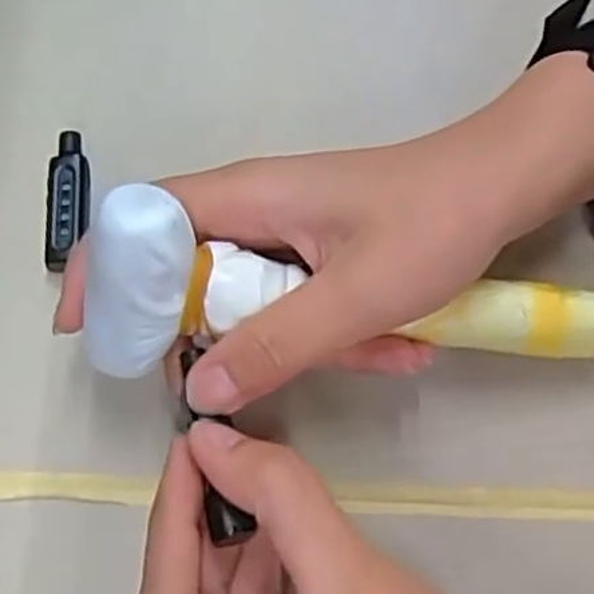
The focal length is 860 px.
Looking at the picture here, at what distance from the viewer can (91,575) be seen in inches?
11.78

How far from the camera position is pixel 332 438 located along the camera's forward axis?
1.024 feet

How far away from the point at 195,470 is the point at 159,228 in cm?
6.8

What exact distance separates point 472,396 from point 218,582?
0.111 m

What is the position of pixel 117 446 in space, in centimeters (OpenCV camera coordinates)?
(-6.4, 5.2, 31.0)

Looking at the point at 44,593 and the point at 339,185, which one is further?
the point at 44,593

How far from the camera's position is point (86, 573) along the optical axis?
299mm

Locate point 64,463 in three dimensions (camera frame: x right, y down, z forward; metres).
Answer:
(-0.082, 0.058, 0.309)

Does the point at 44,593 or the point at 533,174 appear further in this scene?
the point at 44,593

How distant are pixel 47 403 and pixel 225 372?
9.1 centimetres

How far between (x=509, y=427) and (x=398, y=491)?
0.148ft

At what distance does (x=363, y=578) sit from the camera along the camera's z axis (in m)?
0.235

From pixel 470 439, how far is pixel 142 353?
120mm

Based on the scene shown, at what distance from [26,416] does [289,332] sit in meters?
0.119

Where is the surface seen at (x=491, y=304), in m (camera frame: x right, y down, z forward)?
(0.061, 0.001, 0.286)

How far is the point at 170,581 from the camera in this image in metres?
0.236

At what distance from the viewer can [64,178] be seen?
327 mm

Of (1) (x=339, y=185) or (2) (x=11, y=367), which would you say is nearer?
(1) (x=339, y=185)

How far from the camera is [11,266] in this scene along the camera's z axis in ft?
1.067

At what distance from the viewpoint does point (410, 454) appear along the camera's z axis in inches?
12.28

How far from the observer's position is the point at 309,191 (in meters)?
0.255
